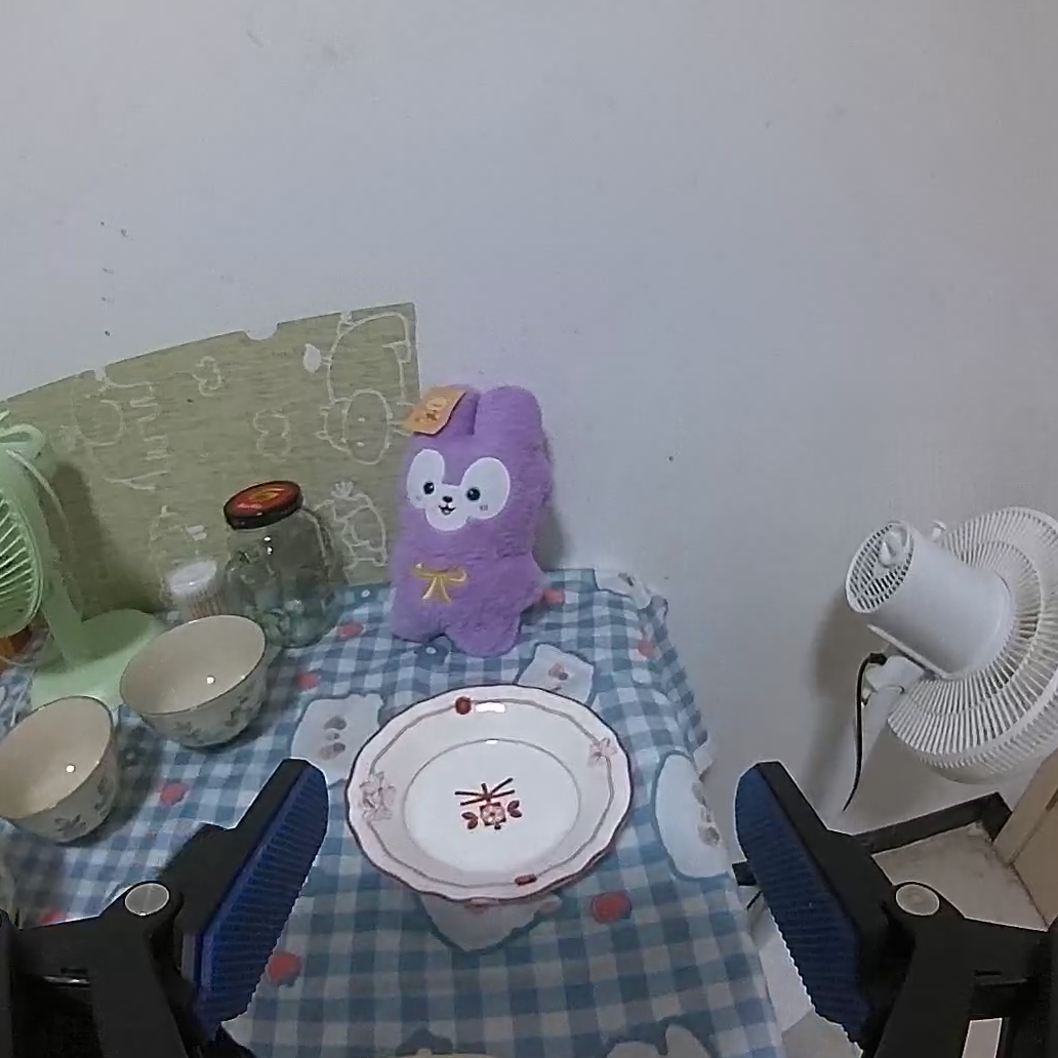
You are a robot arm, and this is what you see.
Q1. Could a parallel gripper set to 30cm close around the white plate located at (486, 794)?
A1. Yes

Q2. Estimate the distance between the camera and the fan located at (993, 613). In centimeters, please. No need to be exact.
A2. 47cm

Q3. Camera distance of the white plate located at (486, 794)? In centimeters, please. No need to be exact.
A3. 40cm

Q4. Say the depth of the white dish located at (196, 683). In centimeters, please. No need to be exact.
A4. 47cm

